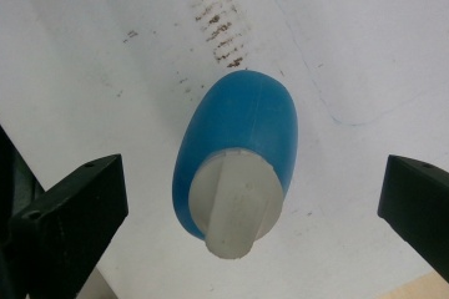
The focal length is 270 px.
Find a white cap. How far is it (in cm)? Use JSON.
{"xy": [237, 193], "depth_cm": 8.2}
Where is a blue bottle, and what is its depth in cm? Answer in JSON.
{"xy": [235, 163], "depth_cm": 8.7}
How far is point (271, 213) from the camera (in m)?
0.087
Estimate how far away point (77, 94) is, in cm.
26.8
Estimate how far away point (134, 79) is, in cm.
26.6
